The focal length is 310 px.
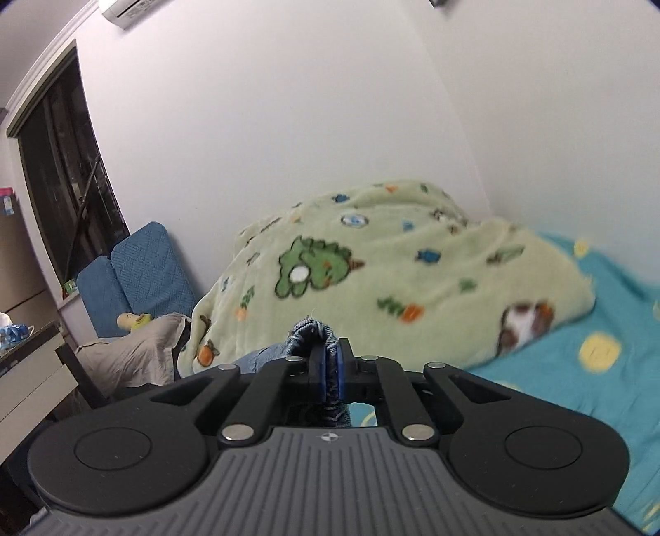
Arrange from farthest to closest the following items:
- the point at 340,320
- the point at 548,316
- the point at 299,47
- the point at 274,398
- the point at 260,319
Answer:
1. the point at 299,47
2. the point at 260,319
3. the point at 340,320
4. the point at 548,316
5. the point at 274,398

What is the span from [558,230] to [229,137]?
1.123 metres

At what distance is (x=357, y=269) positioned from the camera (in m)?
0.603

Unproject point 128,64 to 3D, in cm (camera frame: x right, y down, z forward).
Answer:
(-91.6, -92.3, 92.3)

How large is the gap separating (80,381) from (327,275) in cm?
73.4

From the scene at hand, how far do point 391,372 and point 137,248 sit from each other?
1307 mm

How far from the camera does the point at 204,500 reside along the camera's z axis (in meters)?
0.036

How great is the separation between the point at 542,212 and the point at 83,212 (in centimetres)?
200.0

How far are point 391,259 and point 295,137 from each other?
0.664 meters

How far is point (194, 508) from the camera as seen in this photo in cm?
3.4

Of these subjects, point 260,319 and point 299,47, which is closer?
point 260,319

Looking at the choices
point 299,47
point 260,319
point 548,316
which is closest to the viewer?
point 548,316

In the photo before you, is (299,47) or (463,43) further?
(299,47)

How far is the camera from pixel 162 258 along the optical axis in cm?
110.6

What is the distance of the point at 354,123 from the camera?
1003 mm

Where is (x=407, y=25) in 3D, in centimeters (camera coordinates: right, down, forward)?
(28.7, -91.8, 86.4)

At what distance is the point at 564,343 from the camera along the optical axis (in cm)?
32.8

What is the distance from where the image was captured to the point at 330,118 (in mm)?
1001

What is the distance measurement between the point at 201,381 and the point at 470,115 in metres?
1.099

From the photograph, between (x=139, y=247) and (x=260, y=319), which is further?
(x=139, y=247)

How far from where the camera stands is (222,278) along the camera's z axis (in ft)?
2.748

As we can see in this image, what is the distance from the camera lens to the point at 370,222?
72.4cm

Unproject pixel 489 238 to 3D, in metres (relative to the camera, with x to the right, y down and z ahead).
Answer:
(0.343, -0.066, 0.604)
